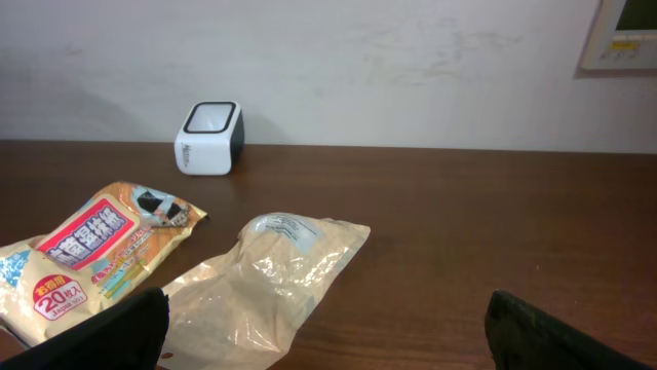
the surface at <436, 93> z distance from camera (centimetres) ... 56.4
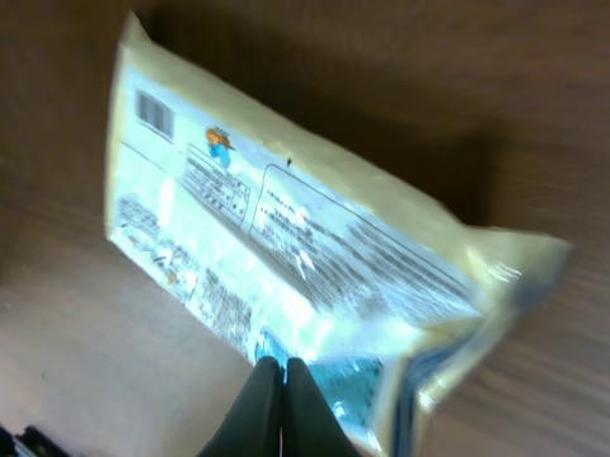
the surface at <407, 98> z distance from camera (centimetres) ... 16.2
